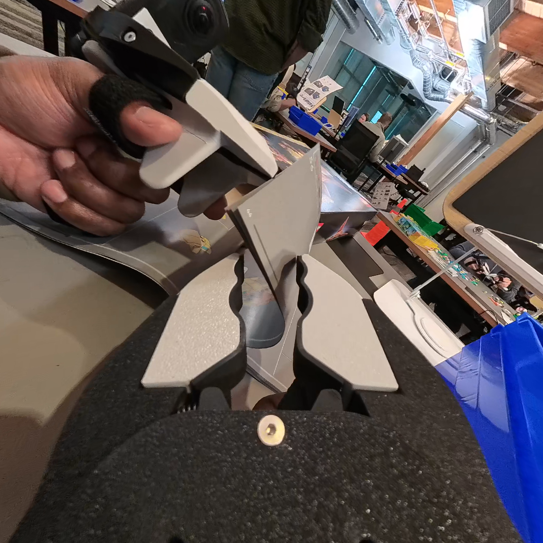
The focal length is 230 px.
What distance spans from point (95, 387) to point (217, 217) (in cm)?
13.4

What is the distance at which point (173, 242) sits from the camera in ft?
0.624

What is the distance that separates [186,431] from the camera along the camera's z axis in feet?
0.161

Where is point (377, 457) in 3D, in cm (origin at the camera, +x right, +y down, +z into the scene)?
(2.2, 3.8, 4.6)

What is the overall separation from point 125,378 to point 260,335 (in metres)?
0.146

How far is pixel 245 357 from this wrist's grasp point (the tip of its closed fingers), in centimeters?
7.6

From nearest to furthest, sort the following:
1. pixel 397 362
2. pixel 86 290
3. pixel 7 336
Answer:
pixel 397 362 < pixel 7 336 < pixel 86 290

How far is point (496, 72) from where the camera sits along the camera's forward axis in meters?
3.912

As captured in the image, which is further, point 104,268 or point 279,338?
point 279,338

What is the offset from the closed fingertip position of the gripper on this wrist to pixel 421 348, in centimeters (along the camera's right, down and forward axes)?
(22.8, 12.5, 20.2)

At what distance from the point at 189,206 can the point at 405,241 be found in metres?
1.588

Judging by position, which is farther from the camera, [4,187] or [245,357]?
[4,187]

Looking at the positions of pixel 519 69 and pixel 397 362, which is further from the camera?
pixel 519 69

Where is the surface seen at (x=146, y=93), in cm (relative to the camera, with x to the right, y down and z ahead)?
(-6.3, -8.9, 11.4)

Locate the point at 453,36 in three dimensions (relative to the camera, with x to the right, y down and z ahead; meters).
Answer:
(3.440, -4.428, 4.300)

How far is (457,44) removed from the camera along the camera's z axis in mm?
4308

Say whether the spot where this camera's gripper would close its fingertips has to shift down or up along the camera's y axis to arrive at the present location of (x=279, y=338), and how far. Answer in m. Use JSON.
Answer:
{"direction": "down", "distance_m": 0.072}

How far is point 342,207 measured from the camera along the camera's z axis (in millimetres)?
375

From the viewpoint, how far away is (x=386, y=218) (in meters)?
1.530

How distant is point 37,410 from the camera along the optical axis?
4.54 inches

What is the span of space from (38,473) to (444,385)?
0.556 ft

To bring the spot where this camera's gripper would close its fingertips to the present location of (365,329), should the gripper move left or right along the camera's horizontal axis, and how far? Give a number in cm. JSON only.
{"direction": "right", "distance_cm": 3.4}

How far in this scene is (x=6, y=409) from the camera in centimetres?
11.1

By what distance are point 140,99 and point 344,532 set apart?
0.166 m

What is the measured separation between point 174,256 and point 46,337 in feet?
0.291

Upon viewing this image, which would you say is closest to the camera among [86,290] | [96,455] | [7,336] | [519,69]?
[96,455]

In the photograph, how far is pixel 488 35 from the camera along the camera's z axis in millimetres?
2943
